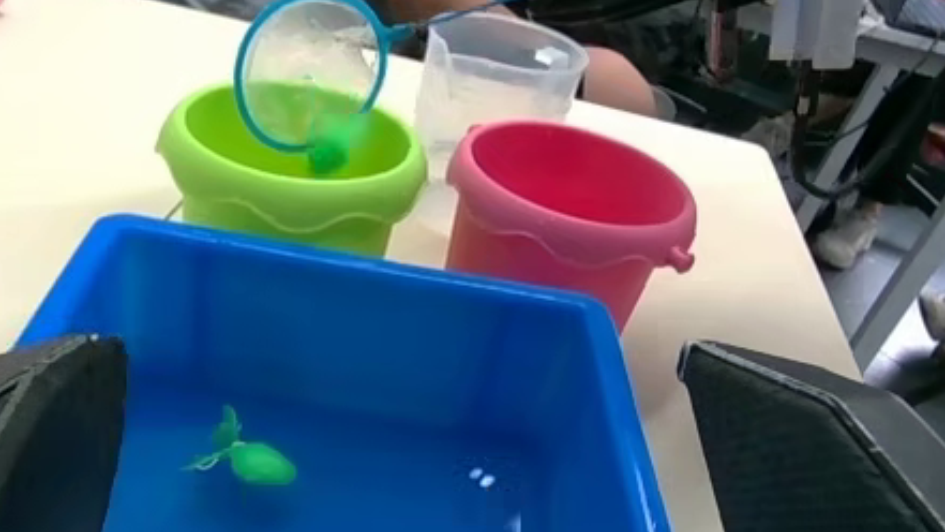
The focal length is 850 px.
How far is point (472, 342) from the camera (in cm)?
31.3
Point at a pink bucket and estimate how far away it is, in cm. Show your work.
Pixel: (566, 174)
Endpoints: (449, 175), (691, 261)
Span in pixels = √((691 - 449)² + (261 - 175)²) = 257 px
Real span ≈ 10.6 cm
Distance from the camera = focal length × real span / span in pixels = 850 × 10.6 / 257 = 35.1 cm
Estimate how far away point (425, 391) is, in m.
0.325
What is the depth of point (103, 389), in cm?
9.1
